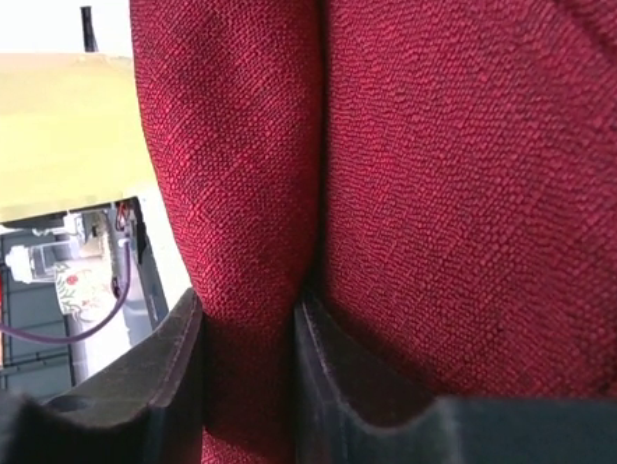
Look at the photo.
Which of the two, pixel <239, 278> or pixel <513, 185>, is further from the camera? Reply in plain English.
Of pixel <239, 278> and pixel <513, 185>, the one with the larger depth is pixel <239, 278>.

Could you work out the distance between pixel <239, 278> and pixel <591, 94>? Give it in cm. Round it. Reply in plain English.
The actual distance between pixel <239, 278> and pixel <591, 94> is close to 8cm.

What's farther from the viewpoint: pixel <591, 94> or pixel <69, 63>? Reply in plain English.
Of pixel <591, 94> and pixel <69, 63>, the one sitting further away is pixel <69, 63>.

